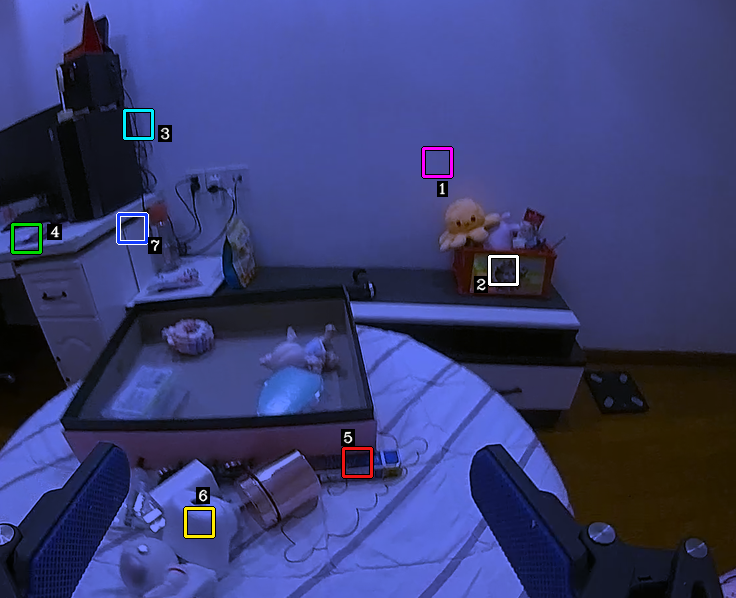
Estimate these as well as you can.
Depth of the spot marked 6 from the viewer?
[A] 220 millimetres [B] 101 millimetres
A
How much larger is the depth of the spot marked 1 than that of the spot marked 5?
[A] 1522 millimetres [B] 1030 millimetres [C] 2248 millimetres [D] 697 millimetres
B
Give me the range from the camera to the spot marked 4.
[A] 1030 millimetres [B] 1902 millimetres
A
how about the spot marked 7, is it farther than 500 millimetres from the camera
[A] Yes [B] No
A
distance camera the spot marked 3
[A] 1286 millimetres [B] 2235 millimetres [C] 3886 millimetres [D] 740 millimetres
A
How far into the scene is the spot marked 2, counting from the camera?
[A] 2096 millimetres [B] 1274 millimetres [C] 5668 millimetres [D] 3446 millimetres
B
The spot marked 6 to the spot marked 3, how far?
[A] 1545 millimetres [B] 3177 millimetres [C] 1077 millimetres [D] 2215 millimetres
A
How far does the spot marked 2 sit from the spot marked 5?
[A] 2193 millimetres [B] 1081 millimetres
B
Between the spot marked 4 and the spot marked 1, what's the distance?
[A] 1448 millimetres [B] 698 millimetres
A
